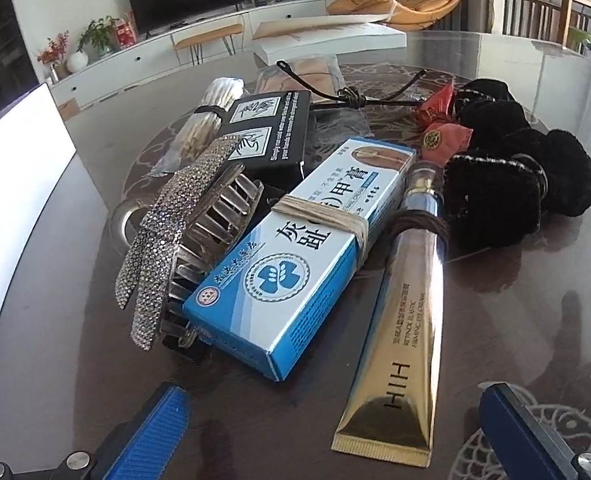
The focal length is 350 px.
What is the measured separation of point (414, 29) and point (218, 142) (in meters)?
2.21

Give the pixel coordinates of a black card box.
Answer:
(263, 132)

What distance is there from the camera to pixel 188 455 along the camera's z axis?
10.9 cm

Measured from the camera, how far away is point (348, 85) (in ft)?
1.11

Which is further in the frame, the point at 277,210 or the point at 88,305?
the point at 88,305

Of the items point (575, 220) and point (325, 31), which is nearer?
point (575, 220)

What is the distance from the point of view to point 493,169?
0.14 meters

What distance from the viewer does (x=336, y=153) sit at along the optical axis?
0.613ft

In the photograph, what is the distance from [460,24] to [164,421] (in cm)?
286.0

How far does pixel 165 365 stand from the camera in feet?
0.46

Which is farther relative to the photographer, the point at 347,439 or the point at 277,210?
the point at 277,210

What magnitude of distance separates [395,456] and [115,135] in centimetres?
40.9

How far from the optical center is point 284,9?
2336mm

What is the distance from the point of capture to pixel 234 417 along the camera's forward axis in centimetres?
11.8

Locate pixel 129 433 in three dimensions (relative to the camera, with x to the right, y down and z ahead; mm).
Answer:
(-47, 50, 76)

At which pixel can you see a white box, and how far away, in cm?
(329,38), 43.1 cm

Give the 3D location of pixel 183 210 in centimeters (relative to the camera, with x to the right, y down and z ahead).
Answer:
(-4.2, -1.1, 12.5)

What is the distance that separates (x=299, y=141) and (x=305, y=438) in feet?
0.47

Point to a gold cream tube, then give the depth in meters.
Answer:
[399, 347], 0.114 meters

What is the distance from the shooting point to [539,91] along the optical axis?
314mm
